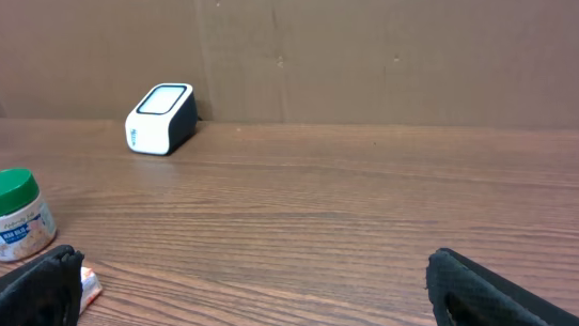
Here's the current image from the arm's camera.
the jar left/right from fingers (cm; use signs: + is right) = -26.7
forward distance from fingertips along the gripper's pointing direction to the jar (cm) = 21.8
